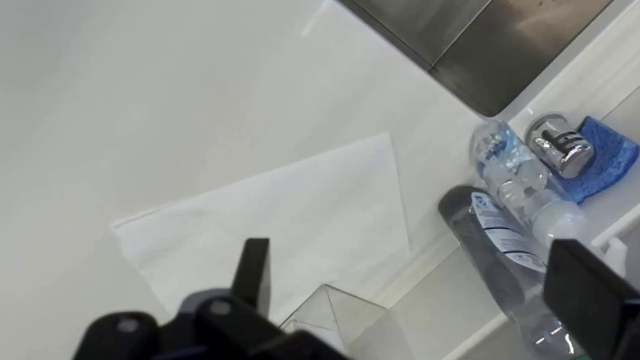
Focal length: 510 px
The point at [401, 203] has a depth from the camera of 0.55 metres.
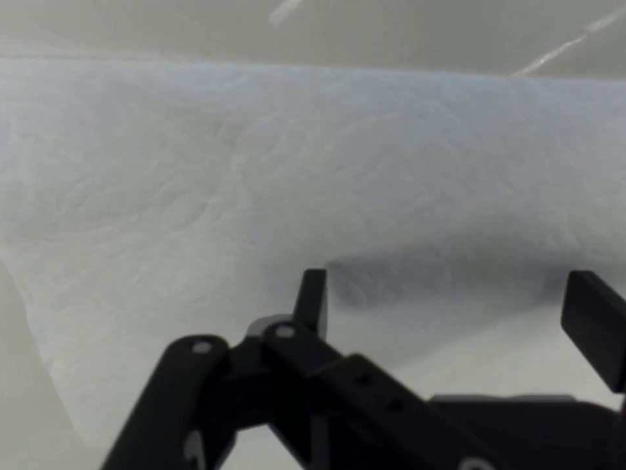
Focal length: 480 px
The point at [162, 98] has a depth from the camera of 0.14 metres.
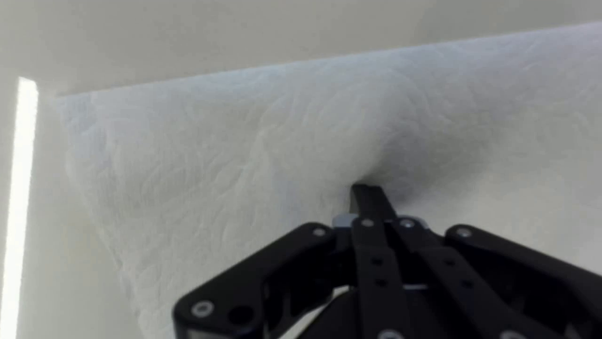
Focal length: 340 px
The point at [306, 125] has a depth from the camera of 0.15 metres.
